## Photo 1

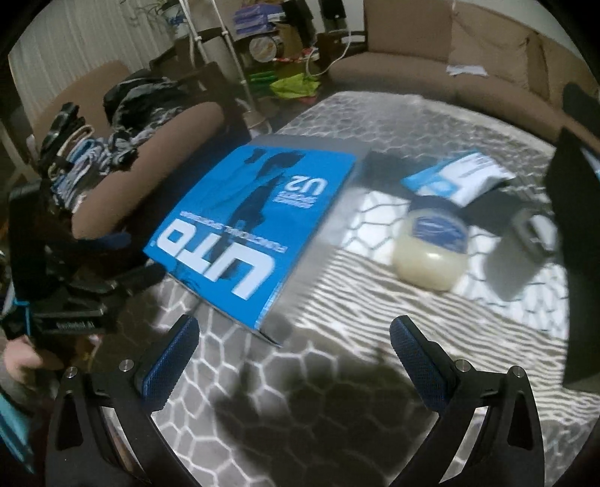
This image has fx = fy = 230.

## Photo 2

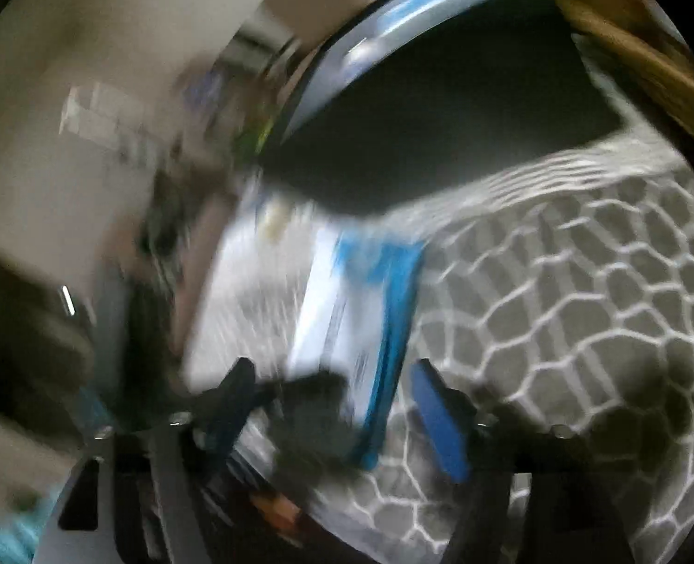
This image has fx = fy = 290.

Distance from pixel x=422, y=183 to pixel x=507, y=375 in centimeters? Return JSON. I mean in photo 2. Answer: {"estimate_cm": 16.0}
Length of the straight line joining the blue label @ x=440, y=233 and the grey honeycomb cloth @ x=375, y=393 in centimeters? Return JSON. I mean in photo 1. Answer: {"estimate_cm": 13.4}
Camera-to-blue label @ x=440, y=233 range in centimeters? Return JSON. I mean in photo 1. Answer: {"estimate_cm": 16.1}
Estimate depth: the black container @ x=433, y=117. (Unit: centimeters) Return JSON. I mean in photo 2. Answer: {"estimate_cm": 15.8}
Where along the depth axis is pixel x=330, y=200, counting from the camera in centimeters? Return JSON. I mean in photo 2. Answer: {"estimate_cm": 26.3}
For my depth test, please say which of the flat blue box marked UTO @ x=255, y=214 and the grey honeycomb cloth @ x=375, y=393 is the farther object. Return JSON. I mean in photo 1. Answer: {"estimate": "flat blue box marked UTO"}
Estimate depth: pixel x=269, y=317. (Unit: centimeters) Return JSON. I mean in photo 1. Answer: {"estimate_cm": 14.7}
